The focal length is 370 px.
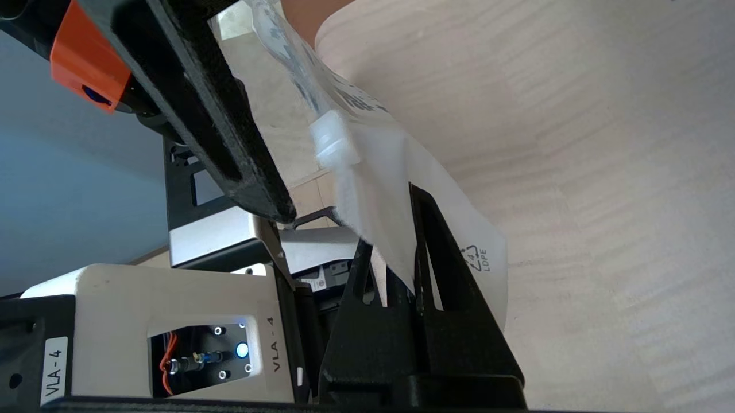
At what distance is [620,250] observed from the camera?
184 mm

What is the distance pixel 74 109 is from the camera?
78.7cm

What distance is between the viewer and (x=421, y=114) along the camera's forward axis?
25.1cm

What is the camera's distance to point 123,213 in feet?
3.56

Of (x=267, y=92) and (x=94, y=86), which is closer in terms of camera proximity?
(x=94, y=86)

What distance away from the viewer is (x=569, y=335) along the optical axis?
180mm

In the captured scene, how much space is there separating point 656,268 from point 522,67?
5.41 inches

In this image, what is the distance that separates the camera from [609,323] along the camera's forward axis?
0.17 metres

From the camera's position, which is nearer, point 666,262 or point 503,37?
point 666,262

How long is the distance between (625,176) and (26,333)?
1.163 feet

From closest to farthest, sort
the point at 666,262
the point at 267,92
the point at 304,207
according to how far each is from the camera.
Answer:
the point at 666,262
the point at 304,207
the point at 267,92

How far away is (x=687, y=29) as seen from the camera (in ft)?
0.66

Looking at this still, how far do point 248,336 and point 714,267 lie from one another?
0.41m

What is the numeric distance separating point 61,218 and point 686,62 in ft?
4.29

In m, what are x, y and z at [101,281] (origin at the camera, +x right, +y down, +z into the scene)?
(-0.187, 0.054, 0.252)

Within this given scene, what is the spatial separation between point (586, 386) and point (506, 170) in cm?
11.9

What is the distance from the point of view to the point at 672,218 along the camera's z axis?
7.07 inches

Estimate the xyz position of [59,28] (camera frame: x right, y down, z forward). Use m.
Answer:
(-0.299, -0.169, 0.350)

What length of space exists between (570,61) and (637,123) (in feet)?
0.18

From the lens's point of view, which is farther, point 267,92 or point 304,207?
point 267,92

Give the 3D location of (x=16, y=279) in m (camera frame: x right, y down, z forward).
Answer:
(-1.165, 0.250, 1.192)

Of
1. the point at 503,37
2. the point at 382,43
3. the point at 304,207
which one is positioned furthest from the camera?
the point at 304,207

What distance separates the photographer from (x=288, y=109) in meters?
1.45
